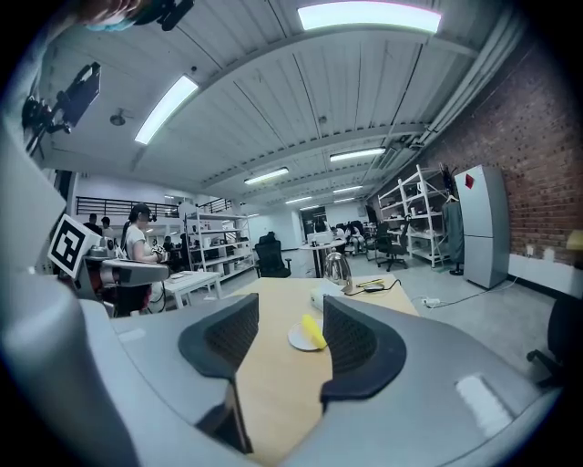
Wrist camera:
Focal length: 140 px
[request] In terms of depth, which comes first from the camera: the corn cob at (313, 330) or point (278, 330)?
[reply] The corn cob at (313, 330)
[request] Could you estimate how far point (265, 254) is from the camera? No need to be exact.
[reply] 8 ft
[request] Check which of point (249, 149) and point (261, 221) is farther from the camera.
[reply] Point (261, 221)
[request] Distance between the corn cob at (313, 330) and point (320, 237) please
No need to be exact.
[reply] 8 ft
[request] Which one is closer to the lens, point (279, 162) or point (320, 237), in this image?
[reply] Point (320, 237)
